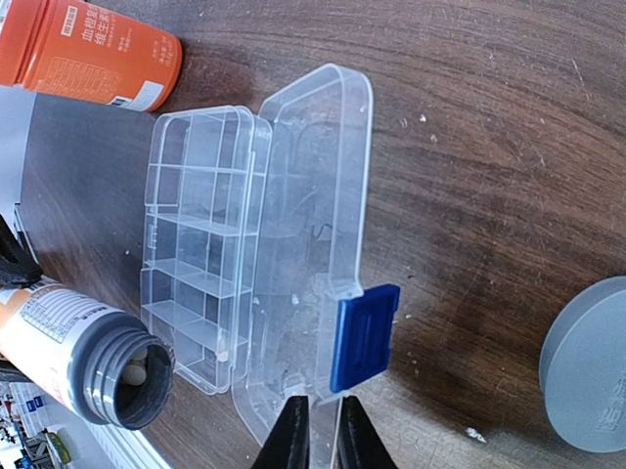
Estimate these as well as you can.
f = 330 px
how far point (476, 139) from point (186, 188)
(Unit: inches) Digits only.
5.0
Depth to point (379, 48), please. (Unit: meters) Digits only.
0.108
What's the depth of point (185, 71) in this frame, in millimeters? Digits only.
166
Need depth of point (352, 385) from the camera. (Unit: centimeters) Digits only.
7.4
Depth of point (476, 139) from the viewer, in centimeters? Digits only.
9.3
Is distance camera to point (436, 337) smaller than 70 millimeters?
nope
